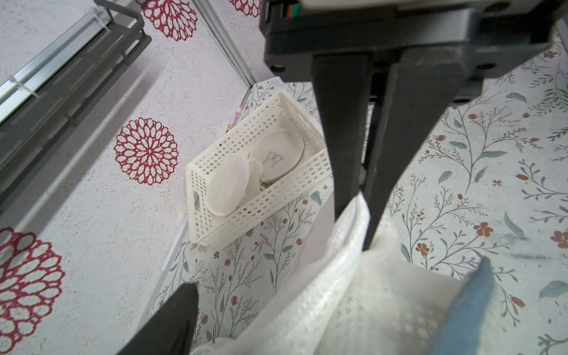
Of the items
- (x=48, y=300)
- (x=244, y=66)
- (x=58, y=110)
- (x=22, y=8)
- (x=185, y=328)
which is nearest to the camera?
(x=185, y=328)

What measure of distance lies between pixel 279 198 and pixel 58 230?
1.470ft

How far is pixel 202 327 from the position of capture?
39.7 centimetres

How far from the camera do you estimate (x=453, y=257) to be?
0.30 m

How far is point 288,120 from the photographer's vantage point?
594 mm

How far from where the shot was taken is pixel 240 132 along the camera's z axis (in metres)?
0.58

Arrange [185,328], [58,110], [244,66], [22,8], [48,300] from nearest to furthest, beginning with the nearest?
[185,328] → [58,110] → [22,8] → [48,300] → [244,66]

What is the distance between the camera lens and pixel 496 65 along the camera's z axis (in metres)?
0.09

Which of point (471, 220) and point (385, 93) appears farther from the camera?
point (471, 220)

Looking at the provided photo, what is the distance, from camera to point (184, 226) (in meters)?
0.58

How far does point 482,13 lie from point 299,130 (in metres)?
0.50

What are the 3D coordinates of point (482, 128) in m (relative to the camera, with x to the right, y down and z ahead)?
(0.323, -0.076, 0.373)

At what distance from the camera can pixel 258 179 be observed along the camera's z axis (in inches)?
19.72

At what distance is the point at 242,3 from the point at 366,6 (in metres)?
0.76

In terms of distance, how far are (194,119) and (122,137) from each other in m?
0.21

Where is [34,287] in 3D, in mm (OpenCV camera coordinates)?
(-469, 194, 348)

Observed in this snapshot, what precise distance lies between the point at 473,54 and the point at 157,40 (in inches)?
27.20

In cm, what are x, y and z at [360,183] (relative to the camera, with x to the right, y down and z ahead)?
(3.3, 0.2, 9.6)

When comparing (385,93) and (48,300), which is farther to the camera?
(48,300)

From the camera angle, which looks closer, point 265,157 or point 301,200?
point 301,200

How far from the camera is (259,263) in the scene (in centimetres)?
41.6

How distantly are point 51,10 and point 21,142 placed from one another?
0.27 m

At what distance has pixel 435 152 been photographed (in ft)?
1.26
